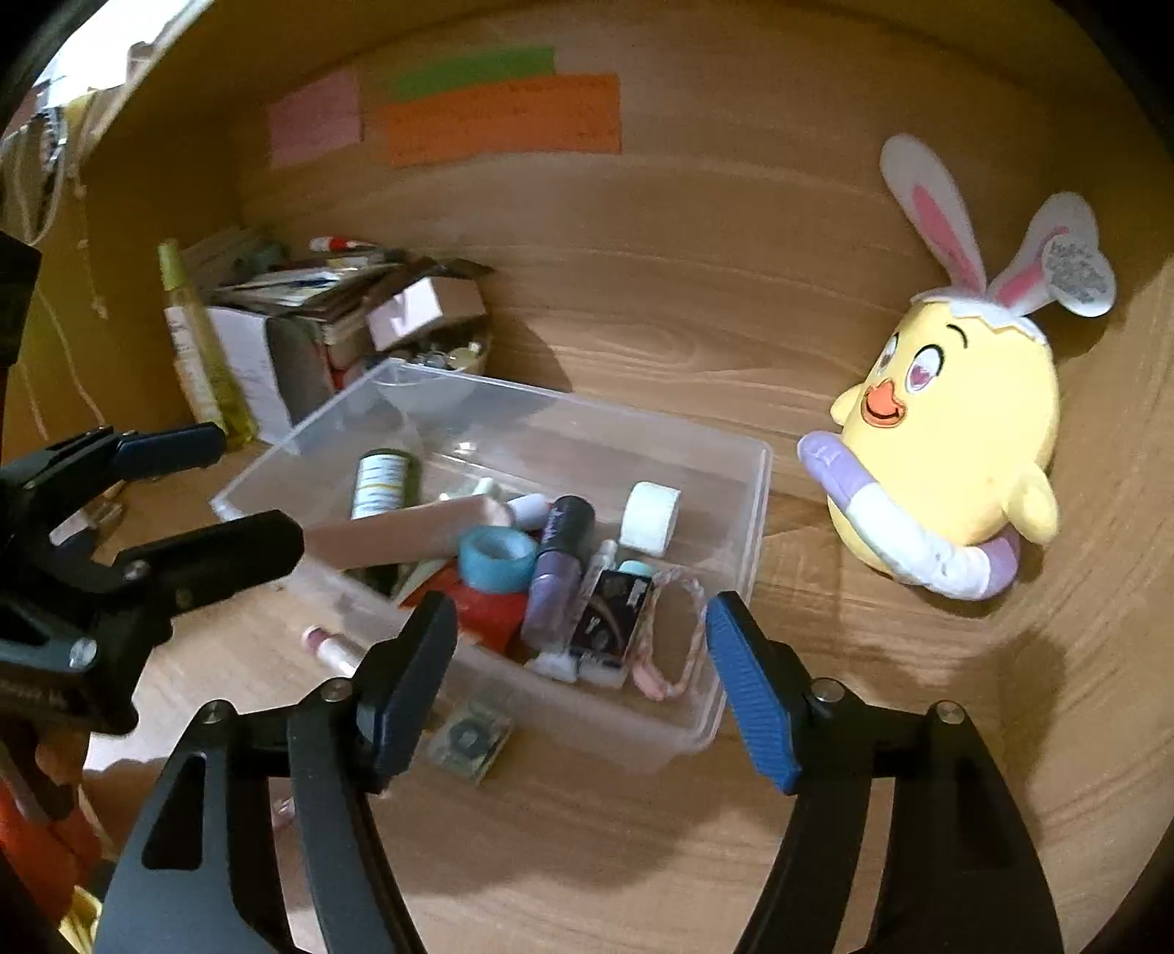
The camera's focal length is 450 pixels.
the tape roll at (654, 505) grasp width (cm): 3
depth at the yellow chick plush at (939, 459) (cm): 17
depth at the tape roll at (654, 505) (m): 0.24
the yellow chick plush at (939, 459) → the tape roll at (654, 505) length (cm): 15
